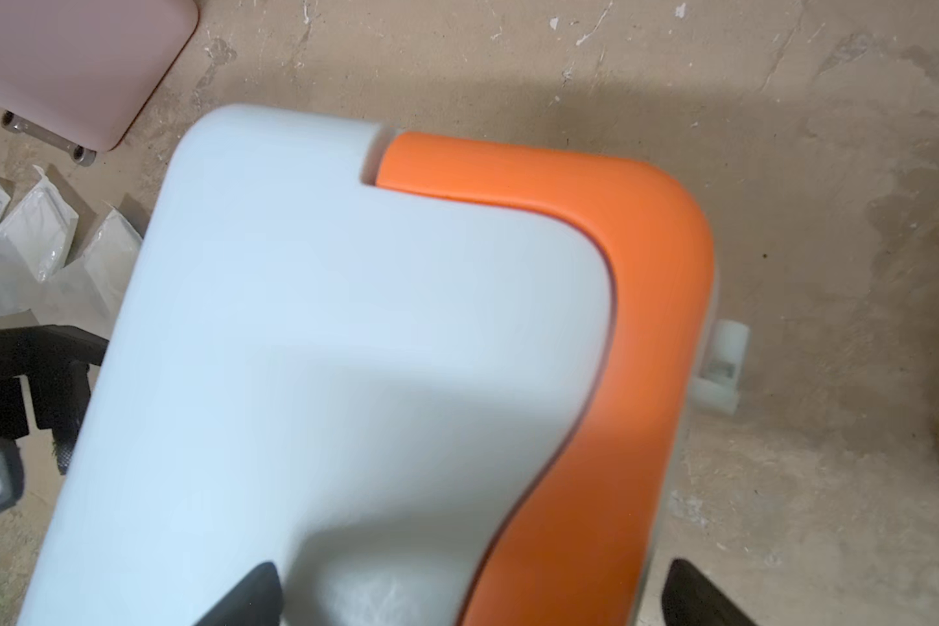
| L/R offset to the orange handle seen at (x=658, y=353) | 3.5 cm to the right |
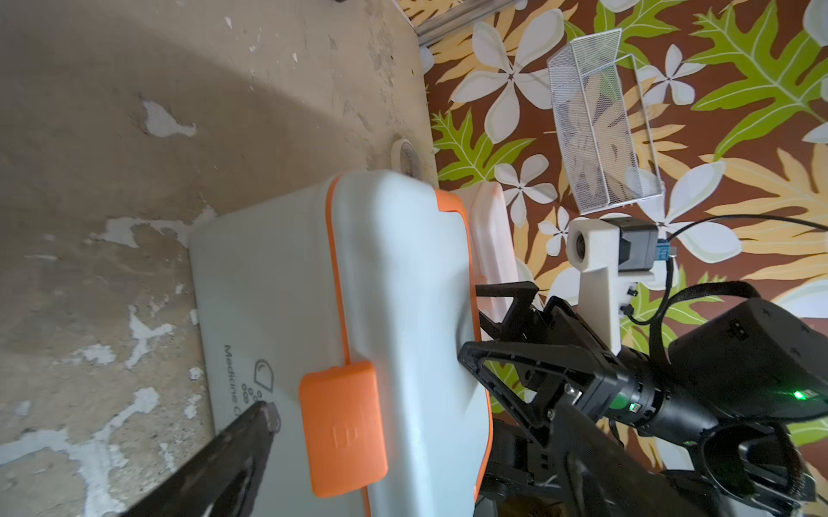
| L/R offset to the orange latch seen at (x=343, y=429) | 2.9 cm to the left |
